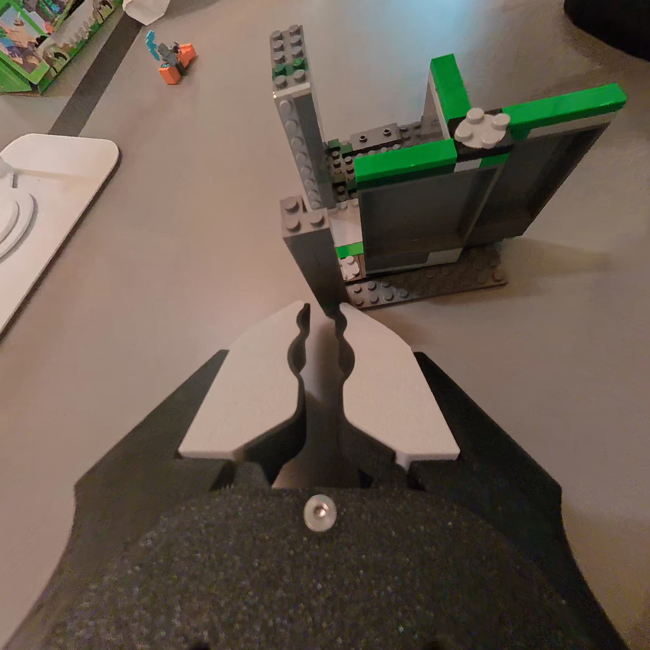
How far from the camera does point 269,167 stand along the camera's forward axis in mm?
207

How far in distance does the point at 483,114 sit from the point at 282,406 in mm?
108

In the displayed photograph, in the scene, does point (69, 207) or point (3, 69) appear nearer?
point (69, 207)

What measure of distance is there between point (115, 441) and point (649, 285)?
29.0cm

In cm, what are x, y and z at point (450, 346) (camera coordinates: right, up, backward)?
(6.4, -1.1, -13.9)

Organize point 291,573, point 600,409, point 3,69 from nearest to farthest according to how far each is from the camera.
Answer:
1. point 291,573
2. point 600,409
3. point 3,69

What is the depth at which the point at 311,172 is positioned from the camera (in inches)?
5.57

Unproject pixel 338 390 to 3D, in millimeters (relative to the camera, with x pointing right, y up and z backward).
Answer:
(7, -35, -143)

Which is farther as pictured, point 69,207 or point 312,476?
point 69,207

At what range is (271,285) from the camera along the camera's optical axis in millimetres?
172

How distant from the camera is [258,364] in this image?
8.7cm

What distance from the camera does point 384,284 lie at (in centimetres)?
15.1

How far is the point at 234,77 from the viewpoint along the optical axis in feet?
0.835

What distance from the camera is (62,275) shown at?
21.4cm

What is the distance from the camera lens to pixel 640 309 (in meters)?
0.126

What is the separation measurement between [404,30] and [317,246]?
0.866 ft

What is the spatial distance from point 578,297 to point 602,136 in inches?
4.16

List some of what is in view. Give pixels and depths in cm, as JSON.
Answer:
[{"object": "dark grey pillar", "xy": [313, 260], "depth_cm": 10.0}, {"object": "green-trimmed lego wall", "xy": [439, 197], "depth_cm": 10.3}]
